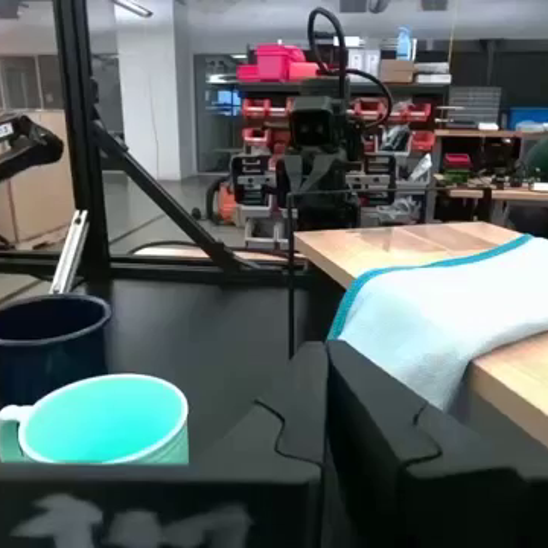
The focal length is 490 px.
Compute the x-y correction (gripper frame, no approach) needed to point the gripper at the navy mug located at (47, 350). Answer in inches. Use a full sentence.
The sideways and vertical offset from the gripper's axis to the navy mug located at (47, 350) is 7.1in left and 4.9in down.
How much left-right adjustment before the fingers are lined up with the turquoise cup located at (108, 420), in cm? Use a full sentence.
To be in line with the turquoise cup located at (108, 420), the fingertips should slide 11.2cm left.
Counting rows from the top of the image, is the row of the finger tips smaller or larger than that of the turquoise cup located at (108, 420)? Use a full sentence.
The row number is smaller for the finger tips.
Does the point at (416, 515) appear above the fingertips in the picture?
No.
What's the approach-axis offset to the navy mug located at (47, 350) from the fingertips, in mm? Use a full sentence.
Along the tool axis, the navy mug located at (47, 350) sits beyond the tool tip by 224mm.
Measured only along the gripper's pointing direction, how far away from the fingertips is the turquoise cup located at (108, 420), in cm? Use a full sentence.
The gripper's remaining advance to be level with the turquoise cup located at (108, 420) is 15.1cm.
